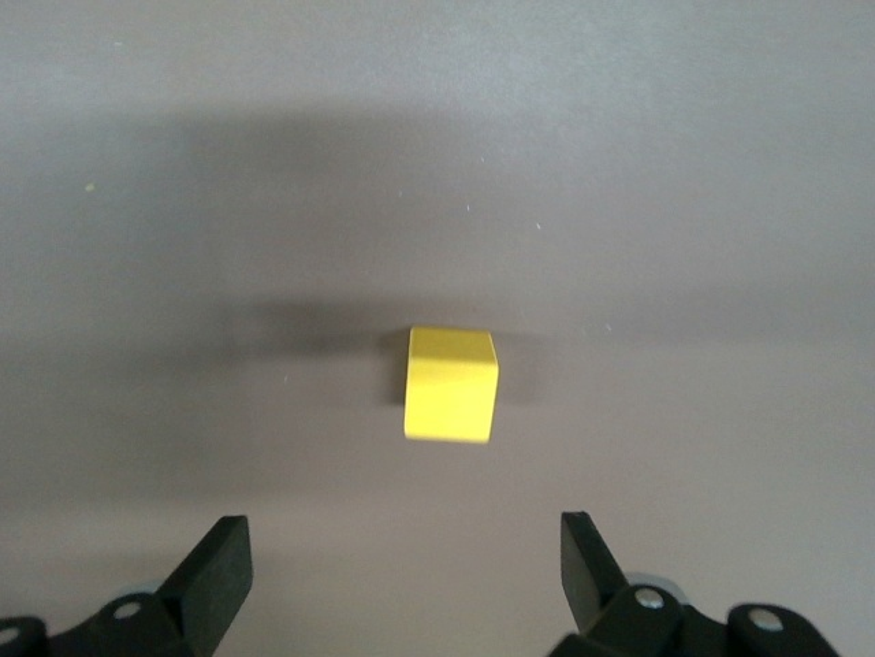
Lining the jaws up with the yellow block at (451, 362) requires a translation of 0.018 metres to the right and 0.027 metres up.
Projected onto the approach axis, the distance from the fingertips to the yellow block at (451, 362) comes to 0.136 metres.
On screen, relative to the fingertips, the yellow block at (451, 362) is higher.
